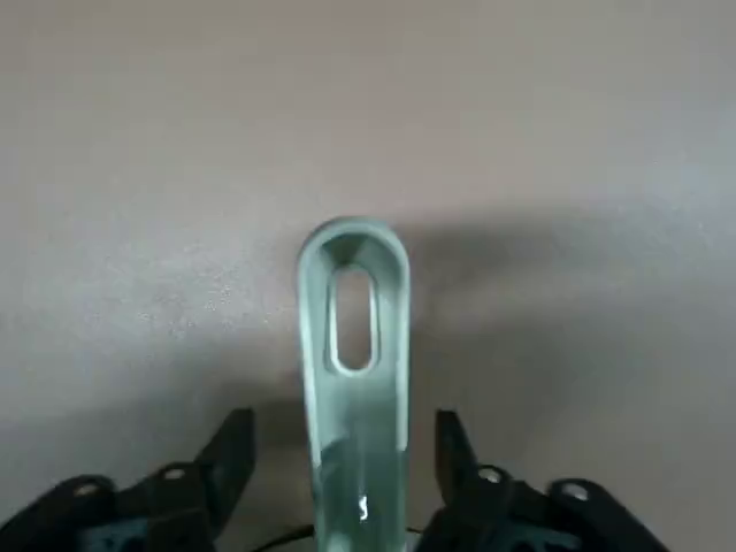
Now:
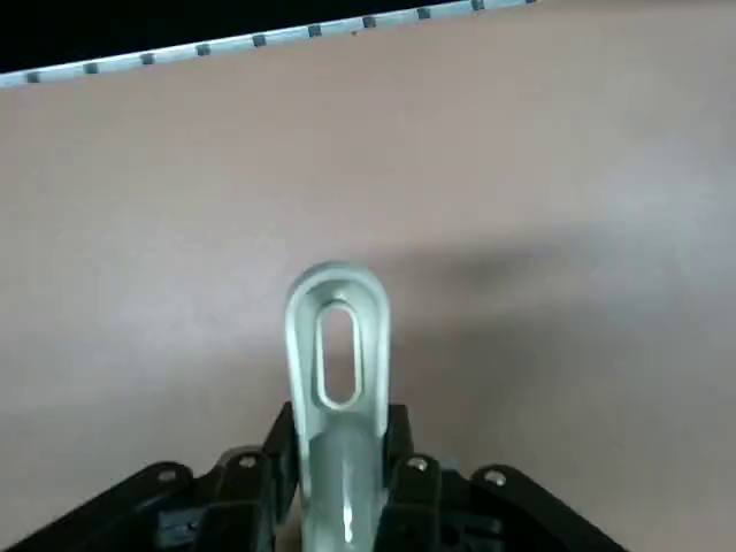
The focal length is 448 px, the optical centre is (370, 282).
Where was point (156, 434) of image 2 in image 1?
[85, 457]
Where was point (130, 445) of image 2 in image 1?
[46, 473]
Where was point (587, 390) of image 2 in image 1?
[695, 400]
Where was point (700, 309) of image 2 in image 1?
out of view
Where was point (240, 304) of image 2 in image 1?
[206, 272]
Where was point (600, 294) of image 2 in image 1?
[719, 266]
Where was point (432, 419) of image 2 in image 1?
[479, 438]
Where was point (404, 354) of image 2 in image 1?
[440, 347]
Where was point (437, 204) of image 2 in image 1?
[491, 131]
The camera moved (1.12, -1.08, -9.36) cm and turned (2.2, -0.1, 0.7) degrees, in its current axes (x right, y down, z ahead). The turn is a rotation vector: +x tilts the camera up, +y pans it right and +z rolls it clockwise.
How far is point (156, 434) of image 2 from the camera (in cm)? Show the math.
Same point in image 1: (85, 457)
Lens distortion: small
Corrected for the turn = (85, 457) rotated by (-2.2, 0.1, -0.7) degrees = (84, 480)
Shift in x = 84 - 156 = -72 px
Pixels from centre = 84 - 370 = -286 px
Depth = (focal length * move right - pixels from centre * move ahead) / shift = (448 * 1.12 - (-286) * (-9.36)) / (-72) = (501.76 - 2676.96) / (-72) = -2175.2 / (-72) = 30.2 cm
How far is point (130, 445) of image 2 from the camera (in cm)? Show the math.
Same point in image 1: (46, 473)
Lens distortion: small
Corrected for the turn = (46, 473) rotated by (-2.2, 0.1, -0.7) degrees = (44, 497)
Shift in x = 44 - 130 = -86 px
Pixels from centre = 44 - 370 = -326 px
Depth = (focal length * move right - pixels from centre * move ahead) / shift = (448 * 1.12 - (-326) * (-9.36)) / (-86) = (501.76 - 3051.36) / (-86) = -2549.6 / (-86) = 29.6 cm
